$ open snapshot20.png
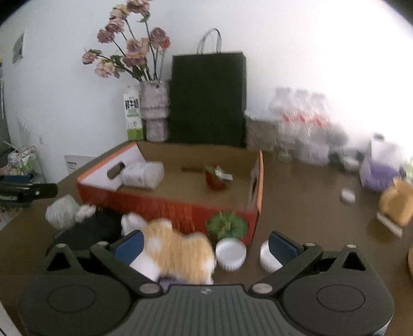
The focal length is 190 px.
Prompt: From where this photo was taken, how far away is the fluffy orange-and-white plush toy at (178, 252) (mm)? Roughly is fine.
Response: around 204 millimeters

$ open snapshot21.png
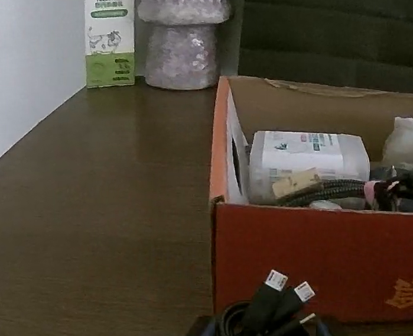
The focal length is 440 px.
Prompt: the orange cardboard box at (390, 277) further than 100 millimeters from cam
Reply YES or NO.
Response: YES

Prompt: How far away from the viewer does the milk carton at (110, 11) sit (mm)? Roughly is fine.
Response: around 590 millimeters

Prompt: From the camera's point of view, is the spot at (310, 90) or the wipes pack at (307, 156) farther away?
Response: the spot at (310, 90)

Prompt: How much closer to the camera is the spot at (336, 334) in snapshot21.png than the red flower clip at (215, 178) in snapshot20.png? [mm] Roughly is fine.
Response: 286 millimeters

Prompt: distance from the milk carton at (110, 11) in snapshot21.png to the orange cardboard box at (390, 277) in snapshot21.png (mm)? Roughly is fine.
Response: around 533 millimeters

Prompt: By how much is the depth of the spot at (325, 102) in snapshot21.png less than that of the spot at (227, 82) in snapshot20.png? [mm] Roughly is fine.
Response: 143 millimeters

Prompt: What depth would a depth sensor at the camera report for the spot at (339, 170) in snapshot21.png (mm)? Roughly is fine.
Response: around 291 millimeters

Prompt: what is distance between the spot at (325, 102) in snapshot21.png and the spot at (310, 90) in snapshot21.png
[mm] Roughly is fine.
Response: around 17 millimeters

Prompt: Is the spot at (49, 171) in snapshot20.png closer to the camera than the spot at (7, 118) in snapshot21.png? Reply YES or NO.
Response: NO

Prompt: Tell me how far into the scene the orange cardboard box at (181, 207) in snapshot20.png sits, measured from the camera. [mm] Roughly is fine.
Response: around 259 millimeters

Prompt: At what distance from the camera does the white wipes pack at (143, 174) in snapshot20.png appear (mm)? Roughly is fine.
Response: around 390 millimeters

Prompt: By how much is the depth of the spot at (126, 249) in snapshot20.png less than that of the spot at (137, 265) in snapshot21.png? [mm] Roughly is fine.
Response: 162 millimeters

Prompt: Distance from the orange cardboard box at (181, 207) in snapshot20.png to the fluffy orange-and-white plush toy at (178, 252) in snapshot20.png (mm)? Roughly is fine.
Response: around 71 millimeters

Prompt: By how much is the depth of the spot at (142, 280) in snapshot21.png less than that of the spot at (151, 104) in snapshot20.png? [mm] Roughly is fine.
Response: 383 millimeters

